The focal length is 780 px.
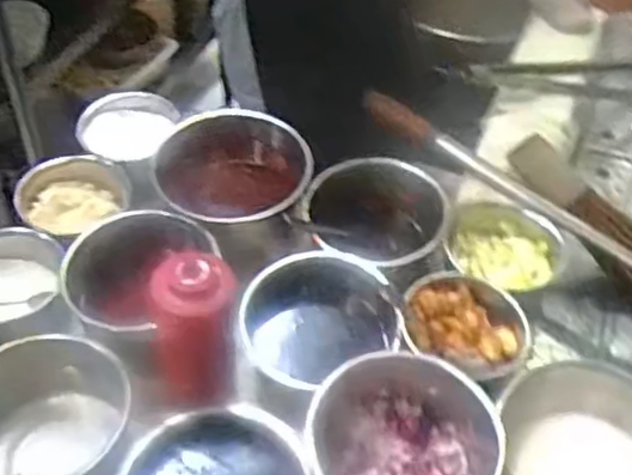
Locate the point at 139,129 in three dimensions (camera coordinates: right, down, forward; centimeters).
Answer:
(-22.8, -13.9, 100.3)

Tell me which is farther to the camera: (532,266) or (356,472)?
(532,266)

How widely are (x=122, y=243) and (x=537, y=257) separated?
1.404ft

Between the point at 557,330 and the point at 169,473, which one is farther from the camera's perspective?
the point at 557,330

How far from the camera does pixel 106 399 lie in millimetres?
725

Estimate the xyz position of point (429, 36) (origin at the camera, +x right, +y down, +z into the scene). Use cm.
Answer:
(21.9, -38.7, 150.1)

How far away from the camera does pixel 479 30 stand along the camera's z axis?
4.873ft

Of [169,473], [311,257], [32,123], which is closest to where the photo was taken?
[169,473]

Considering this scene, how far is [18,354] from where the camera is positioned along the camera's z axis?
70.7cm

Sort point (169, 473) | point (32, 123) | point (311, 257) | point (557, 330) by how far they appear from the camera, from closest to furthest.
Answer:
1. point (169, 473)
2. point (311, 257)
3. point (557, 330)
4. point (32, 123)

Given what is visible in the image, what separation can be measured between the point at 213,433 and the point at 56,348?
0.166 metres

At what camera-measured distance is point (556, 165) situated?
0.889 metres

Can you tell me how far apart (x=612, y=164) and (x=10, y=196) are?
0.780 metres

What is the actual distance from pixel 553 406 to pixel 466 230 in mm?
213

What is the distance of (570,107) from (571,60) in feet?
0.421

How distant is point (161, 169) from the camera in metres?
0.898

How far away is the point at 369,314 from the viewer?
2.700ft

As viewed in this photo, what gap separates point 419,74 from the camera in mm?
1599

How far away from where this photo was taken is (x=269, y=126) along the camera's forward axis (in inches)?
35.83

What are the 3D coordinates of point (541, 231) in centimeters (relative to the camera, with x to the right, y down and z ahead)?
(23.4, -0.6, 81.1)

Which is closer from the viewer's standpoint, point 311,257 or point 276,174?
point 311,257

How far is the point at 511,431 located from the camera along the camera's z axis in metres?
0.748
